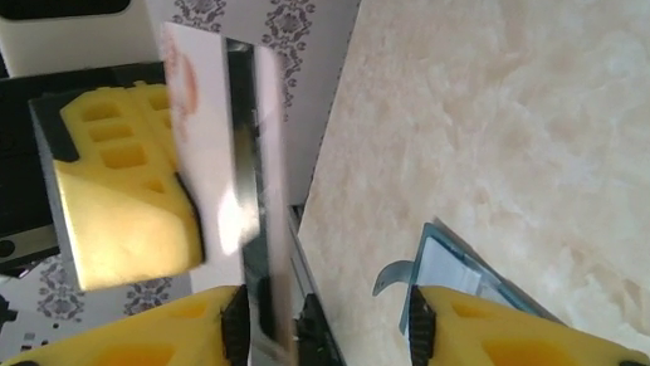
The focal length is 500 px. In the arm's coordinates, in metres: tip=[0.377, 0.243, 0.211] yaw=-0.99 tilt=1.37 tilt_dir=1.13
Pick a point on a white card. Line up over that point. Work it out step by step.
White card: pixel (208, 142)
Where the gripper would land: (330, 309)
Gap right in the picture ≈ 0.004 m
Gap up in the picture ≈ 0.028 m
Picture right, in the arm's axes = (cos(yaw), sin(yaw)) = (cos(-0.99), sin(-0.99)) = (0.549, -0.836)
Picture up, in the arm's axes = (-sin(yaw), cos(yaw)) = (0.836, 0.549)
Move = gap right · picture right + gap up · picture up = 0.004 · (0.549, -0.836) + 0.028 · (0.836, 0.549) = (0.026, 0.012) m
New position = tip + move = (0.377, 0.243) + (0.026, 0.012) = (0.403, 0.255) m
Distance to move = √(0.026² + 0.012²) = 0.029 m
Lined up already (within 0.02 m)? 0.029 ≥ 0.02, so no
